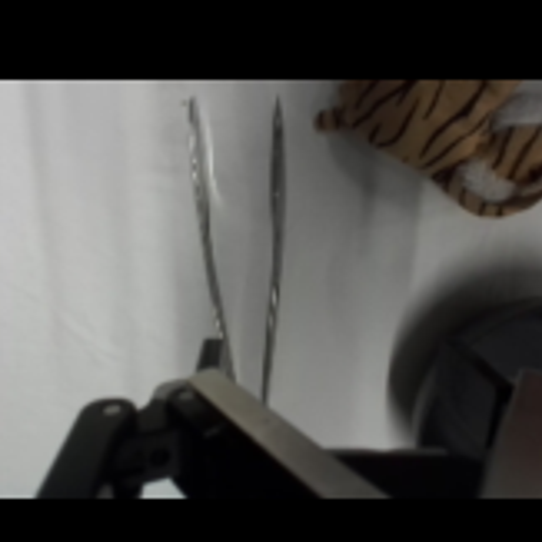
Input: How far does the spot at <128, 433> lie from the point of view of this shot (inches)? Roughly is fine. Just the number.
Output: 4
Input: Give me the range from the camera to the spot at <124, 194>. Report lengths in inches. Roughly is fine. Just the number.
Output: 11
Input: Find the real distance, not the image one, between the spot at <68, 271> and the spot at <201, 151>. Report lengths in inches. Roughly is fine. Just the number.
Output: 5
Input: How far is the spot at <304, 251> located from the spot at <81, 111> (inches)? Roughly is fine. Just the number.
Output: 7
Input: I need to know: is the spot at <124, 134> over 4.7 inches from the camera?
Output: yes
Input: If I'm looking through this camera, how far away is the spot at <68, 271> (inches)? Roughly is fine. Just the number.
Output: 11
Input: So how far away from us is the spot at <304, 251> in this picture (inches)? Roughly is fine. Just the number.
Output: 11
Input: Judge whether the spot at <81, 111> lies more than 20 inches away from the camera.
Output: no
